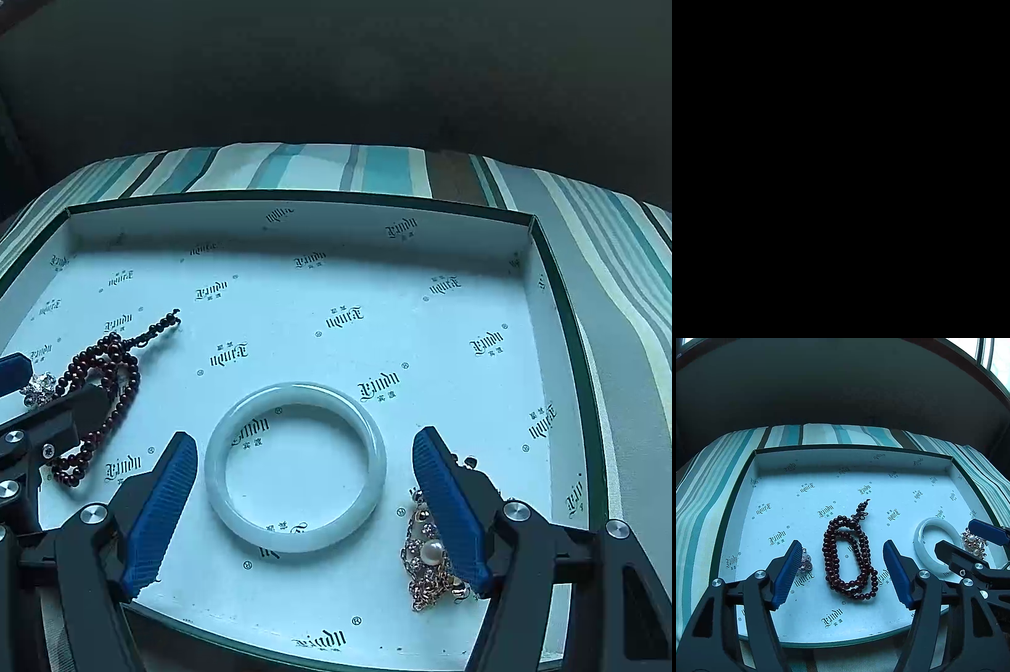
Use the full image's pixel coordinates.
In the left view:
- the spot at (2, 371) camera range: 0.13 m
- farther item, the pearl brooch at pixel (428, 554) vs the spot at (260, 462): the spot at (260, 462)
- measured depth of the spot at (379, 392): 0.16 m
- d(the spot at (197, 538), the pearl brooch at pixel (428, 554)): 0.08 m
- range the spot at (379, 392) to the spot at (204, 151): 0.36 m
- distance to the spot at (204, 151) minus distance to the spot at (23, 489): 0.31 m
